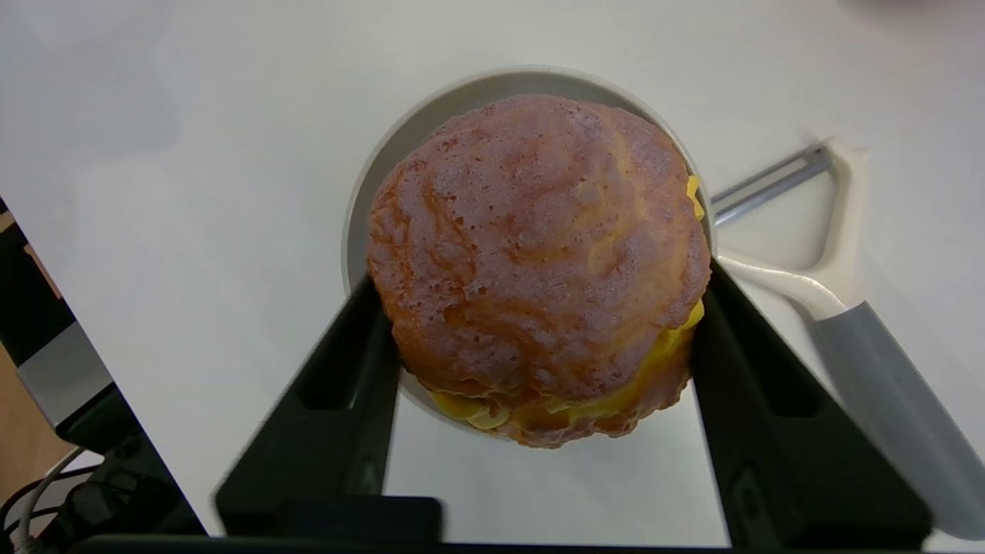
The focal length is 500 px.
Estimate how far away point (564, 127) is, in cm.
9.3
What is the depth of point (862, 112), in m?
0.212
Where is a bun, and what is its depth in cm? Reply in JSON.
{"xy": [539, 262], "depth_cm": 8.6}
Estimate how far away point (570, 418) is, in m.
0.103
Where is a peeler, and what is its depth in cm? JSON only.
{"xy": [838, 307], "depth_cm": 19.2}
